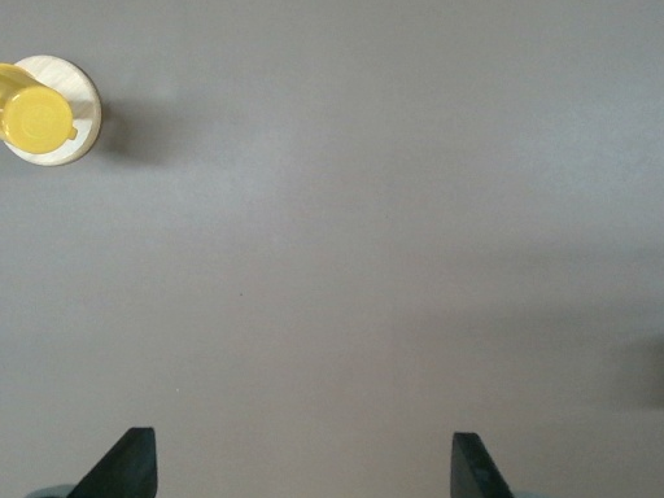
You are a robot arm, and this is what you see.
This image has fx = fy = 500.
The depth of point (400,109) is 61.6 cm.
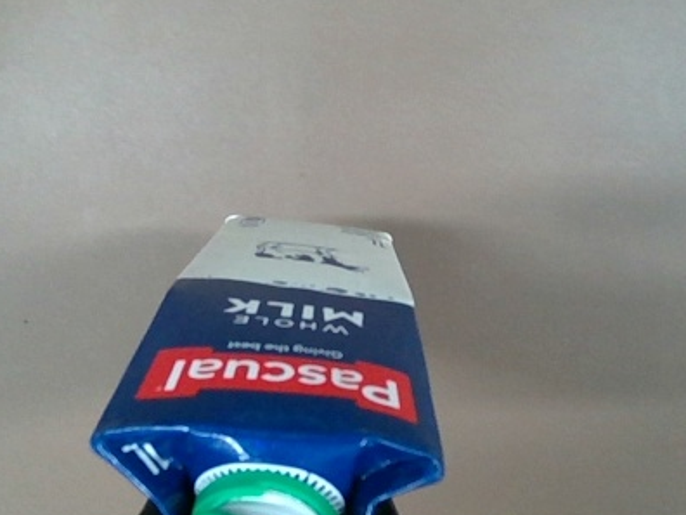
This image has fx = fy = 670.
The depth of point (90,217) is 42.9 cm.
